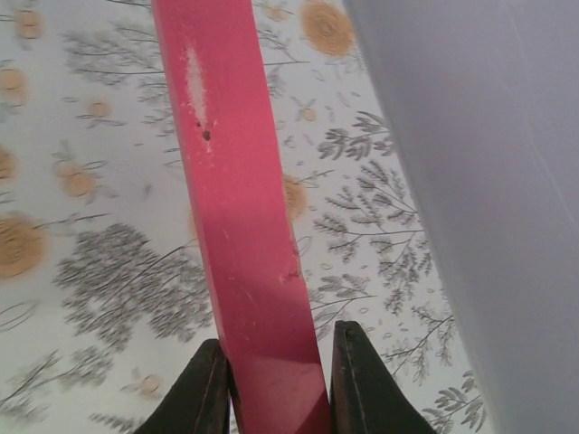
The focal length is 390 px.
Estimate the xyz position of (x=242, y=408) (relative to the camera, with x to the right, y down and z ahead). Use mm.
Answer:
(-10, 40, 81)

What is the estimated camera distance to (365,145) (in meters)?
0.281

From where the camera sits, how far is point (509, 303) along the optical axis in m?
0.284

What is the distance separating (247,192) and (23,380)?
5.70 inches

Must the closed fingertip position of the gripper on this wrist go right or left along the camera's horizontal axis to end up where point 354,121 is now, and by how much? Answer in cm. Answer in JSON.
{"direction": "right", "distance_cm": 5.2}

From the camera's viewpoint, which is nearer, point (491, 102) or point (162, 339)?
point (162, 339)

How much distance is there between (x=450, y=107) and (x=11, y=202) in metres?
0.287

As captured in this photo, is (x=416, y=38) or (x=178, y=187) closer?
(x=178, y=187)

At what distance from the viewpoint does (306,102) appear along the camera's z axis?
26.4cm

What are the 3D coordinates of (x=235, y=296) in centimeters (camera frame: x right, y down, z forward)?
(-1.1, 1.7, 8.1)

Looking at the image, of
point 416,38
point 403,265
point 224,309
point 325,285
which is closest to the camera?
point 224,309

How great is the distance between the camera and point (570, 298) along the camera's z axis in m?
0.256

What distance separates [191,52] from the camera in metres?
0.080

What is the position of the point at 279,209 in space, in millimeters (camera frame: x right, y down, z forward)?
(-2, -2, 84)

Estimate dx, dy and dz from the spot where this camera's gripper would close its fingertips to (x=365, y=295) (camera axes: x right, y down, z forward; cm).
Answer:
(5.4, 1.5, 15.5)

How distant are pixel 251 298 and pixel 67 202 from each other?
5.46 inches

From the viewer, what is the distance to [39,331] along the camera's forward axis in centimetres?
15.9

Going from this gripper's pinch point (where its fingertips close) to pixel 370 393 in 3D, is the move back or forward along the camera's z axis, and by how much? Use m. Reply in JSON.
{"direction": "back", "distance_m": 0.032}

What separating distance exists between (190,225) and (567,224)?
226 millimetres

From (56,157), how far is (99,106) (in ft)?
0.119

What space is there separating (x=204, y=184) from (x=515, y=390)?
298mm

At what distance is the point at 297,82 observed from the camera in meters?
0.264

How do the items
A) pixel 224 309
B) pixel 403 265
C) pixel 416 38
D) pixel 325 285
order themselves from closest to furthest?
pixel 224 309 < pixel 325 285 < pixel 403 265 < pixel 416 38

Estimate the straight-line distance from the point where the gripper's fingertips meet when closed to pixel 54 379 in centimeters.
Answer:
11.9

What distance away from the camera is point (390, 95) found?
1.014ft

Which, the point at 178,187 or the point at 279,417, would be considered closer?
the point at 279,417

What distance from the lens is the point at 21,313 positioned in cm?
15.7
